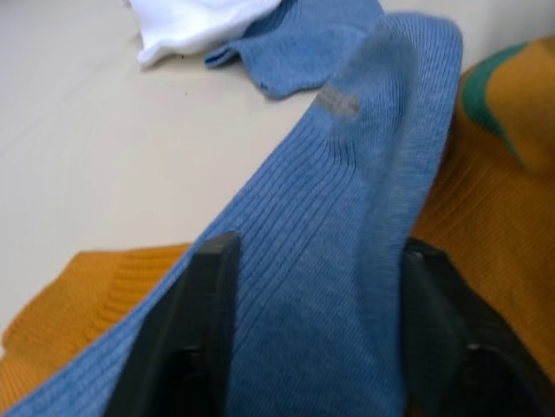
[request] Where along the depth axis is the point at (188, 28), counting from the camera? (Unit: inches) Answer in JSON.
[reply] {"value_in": 7.9}
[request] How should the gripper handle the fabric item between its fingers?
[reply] Close gently on the soft fabric and lift it slowly so it doesn't slip or snag.
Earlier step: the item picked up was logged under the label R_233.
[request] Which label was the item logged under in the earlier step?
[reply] R_233
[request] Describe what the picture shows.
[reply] A close-up shows dark gripper fingers on either side of a blue ribbed knit item lying over mustard-orange knitwear, with more blue and white fabric on a pale surface behind.
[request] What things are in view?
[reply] Blue knitted fabric that looks like a sock, mustard-orange knitted fabric with a green patch, another blue piece of fabric, a white piece of fabric, a pale surface and two dark gripper fingers.
